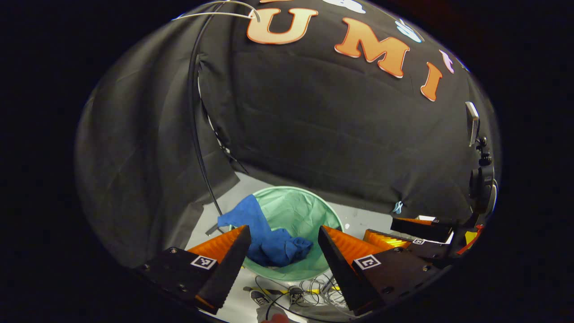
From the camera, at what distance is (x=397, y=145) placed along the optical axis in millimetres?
610

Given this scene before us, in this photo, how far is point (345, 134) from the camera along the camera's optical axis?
0.68m

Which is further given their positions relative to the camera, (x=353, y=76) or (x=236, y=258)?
(x=353, y=76)

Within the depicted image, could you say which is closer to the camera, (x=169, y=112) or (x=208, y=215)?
(x=169, y=112)

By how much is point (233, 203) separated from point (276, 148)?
1.679 feet

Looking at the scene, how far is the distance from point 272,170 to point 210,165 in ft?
1.42

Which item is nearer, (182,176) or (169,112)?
(169,112)

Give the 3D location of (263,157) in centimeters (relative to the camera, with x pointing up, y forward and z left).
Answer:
(4.7, 94.6, 15.5)

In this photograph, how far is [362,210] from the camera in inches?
40.14

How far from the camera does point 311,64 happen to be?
46.1 cm

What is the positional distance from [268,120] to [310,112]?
8.97 inches

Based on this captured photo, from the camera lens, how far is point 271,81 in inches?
22.06

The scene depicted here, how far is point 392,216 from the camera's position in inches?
38.17

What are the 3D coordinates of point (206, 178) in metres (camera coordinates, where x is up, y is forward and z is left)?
(-0.065, 0.500, 0.311)

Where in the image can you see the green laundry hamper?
[310, 211]

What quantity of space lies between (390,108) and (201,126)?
98.9cm

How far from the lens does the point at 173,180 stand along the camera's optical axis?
59.8 centimetres

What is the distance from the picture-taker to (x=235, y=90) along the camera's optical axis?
625mm
